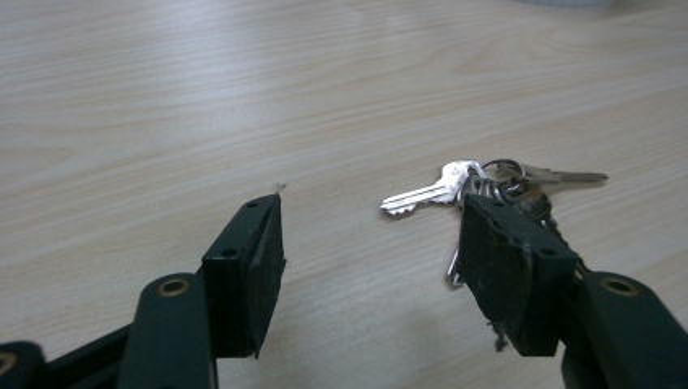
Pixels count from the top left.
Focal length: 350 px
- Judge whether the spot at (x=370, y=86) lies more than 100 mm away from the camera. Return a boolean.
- true
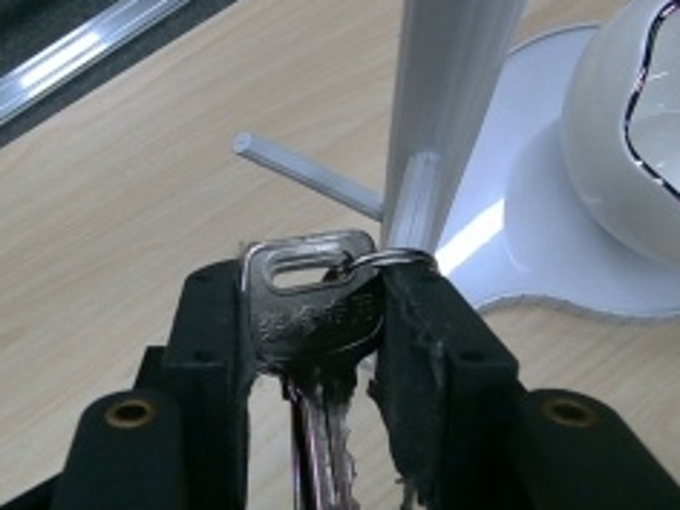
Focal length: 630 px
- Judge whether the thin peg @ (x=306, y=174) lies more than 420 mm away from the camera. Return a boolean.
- false
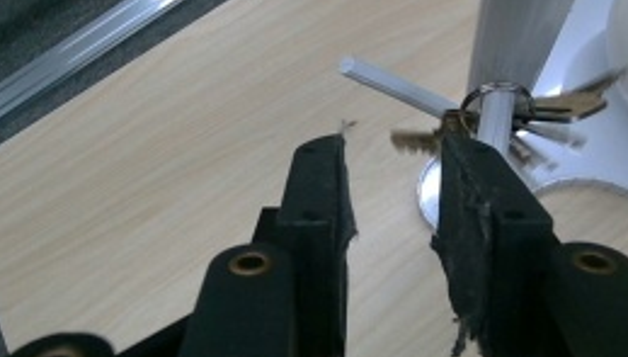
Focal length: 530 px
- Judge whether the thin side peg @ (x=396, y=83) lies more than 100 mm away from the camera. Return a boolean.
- true
